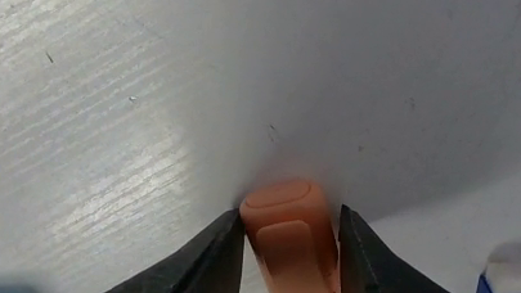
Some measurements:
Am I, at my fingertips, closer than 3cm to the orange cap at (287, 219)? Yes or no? yes
